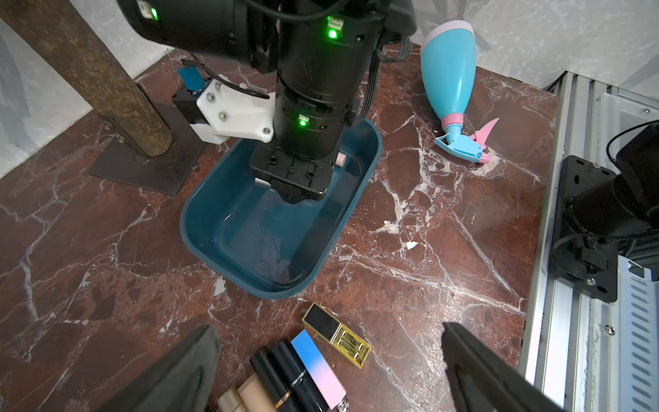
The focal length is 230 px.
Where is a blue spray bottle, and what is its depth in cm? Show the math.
Position in the image: (449, 43)
Opposite edges: (445, 23), (472, 161)
Apparent size = √((472 - 445)² + (161 - 23)²) = 141 px
Physical size ≈ 21.0 cm
Depth = focal length · physical size / apparent size = 230 · 21.0 / 141 = 34.3 cm
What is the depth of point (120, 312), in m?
0.267
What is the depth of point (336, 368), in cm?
25.2
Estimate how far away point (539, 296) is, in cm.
28.4
